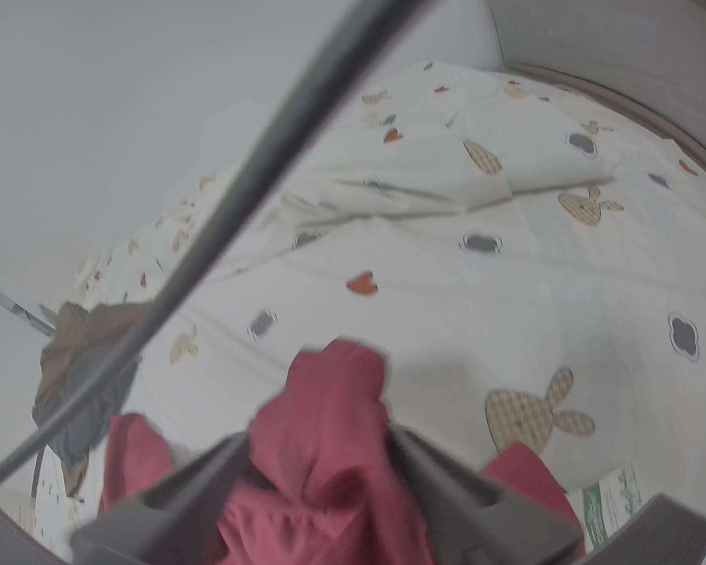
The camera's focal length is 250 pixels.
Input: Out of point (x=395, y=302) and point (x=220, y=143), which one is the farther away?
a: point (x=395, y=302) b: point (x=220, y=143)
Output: b: point (x=220, y=143)
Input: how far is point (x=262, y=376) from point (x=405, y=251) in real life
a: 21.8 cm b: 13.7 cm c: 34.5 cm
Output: a: 21.8 cm
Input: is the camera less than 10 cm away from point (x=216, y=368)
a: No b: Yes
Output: a: No
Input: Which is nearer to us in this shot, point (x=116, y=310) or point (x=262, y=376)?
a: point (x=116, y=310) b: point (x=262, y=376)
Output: b: point (x=262, y=376)
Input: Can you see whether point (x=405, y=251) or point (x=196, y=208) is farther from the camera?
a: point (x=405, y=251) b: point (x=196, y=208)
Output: b: point (x=196, y=208)
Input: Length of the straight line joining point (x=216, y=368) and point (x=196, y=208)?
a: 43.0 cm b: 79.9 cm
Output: a: 43.0 cm
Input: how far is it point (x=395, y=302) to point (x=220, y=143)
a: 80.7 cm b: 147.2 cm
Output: a: 80.7 cm
